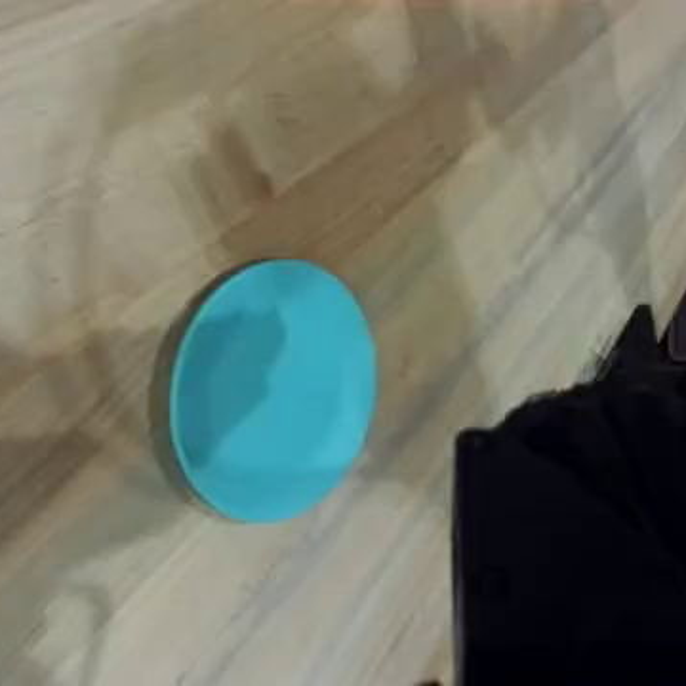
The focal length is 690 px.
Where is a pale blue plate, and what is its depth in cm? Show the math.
Position in the image: (273, 393)
Edge pixels: (273, 262), (273, 521)
Size in the image = 521 − 262 = 259 px
Actual size ≈ 11.3 cm
Depth = focal length × actual size ÷ size in the image = 690 × 11.3 ÷ 259 = 30.1 cm
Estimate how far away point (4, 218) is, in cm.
21.9
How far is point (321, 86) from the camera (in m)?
0.321
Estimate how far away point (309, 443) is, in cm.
32.2
